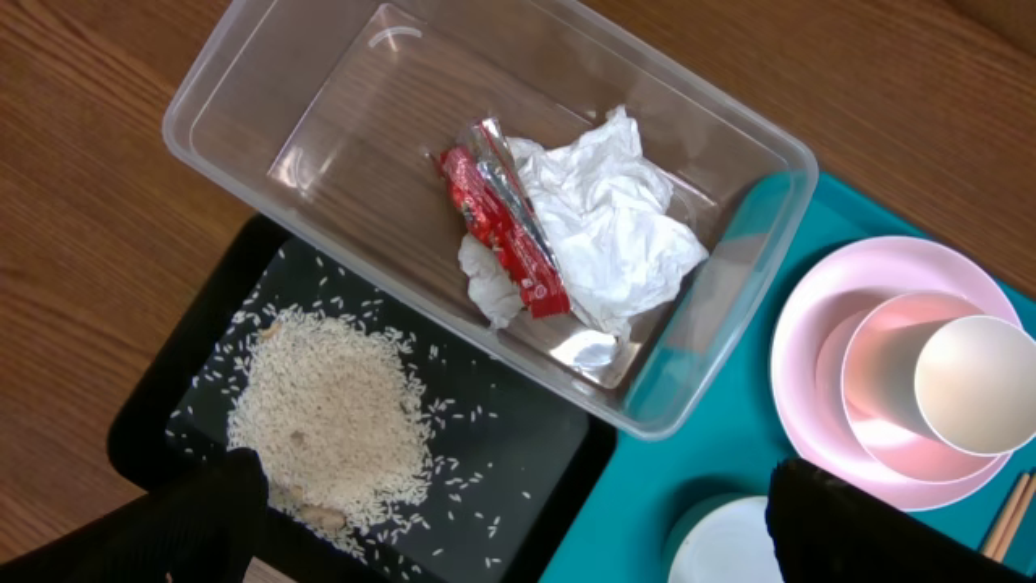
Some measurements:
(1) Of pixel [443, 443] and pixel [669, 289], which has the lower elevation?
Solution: Pixel [443, 443]
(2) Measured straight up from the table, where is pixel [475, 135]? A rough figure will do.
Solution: 5 centimetres
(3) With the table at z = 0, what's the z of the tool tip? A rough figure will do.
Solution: 27 centimetres
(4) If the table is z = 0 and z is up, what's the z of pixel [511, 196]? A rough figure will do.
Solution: 5 centimetres
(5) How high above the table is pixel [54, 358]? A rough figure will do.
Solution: 0 centimetres
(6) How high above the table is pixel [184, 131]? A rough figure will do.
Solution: 10 centimetres
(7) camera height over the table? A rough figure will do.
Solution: 37 centimetres
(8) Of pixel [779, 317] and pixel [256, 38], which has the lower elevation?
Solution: Pixel [779, 317]
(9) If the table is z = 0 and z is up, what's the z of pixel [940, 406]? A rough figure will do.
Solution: 10 centimetres
